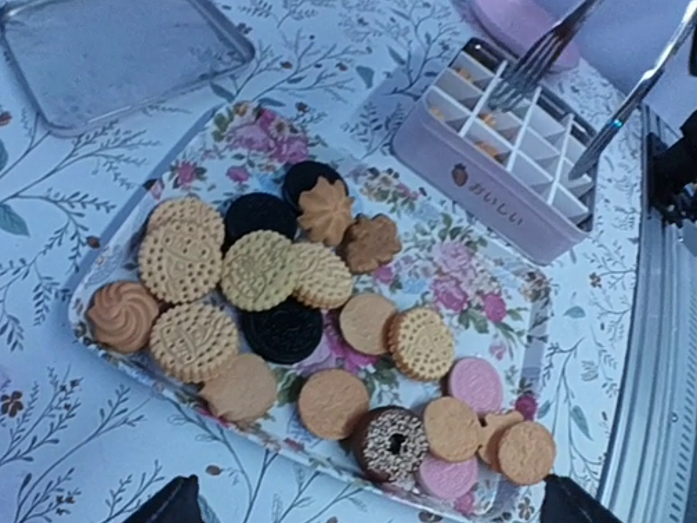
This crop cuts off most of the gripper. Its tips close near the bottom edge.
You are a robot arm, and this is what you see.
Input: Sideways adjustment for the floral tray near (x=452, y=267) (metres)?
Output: Estimate: 0.061 m right.
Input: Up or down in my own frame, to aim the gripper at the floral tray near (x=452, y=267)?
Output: Move the gripper down.
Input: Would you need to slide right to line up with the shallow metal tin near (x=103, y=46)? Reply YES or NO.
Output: NO
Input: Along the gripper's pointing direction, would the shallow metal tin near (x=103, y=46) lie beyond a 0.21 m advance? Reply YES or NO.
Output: YES
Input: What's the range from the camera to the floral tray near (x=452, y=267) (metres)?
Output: 0.353 m.
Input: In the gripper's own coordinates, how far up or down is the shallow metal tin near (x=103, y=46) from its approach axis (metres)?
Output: Go 0.115 m up.
